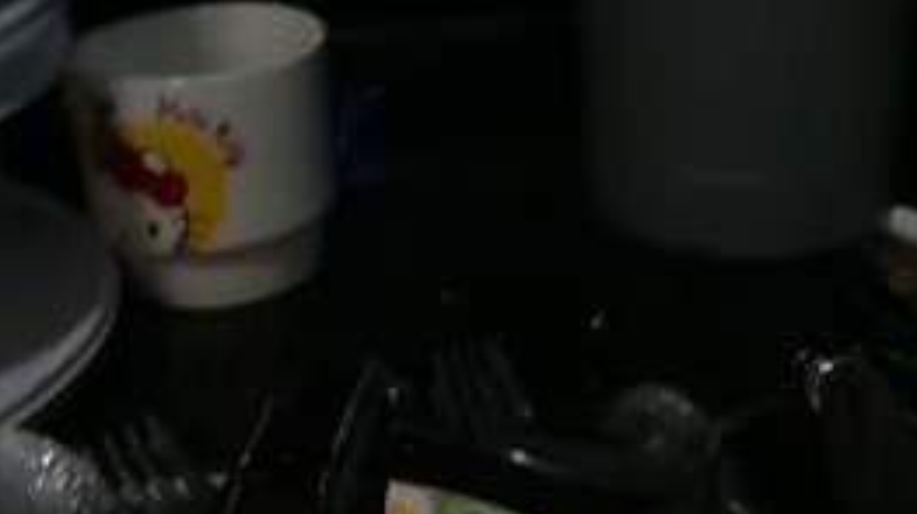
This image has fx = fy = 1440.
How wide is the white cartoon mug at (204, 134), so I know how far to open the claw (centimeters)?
Maybe 7.3 cm.
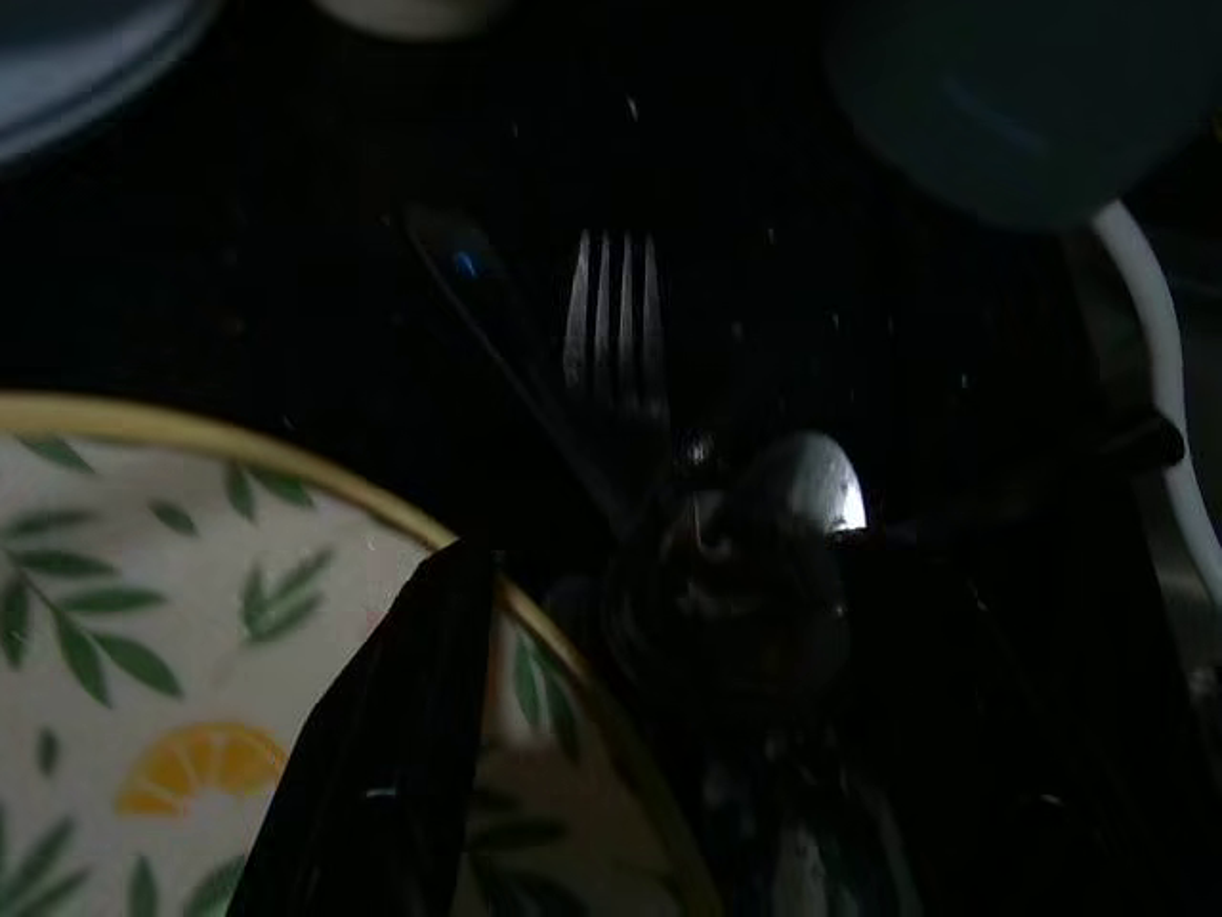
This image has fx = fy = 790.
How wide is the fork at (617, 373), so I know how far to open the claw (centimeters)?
Maybe 2.2 cm.
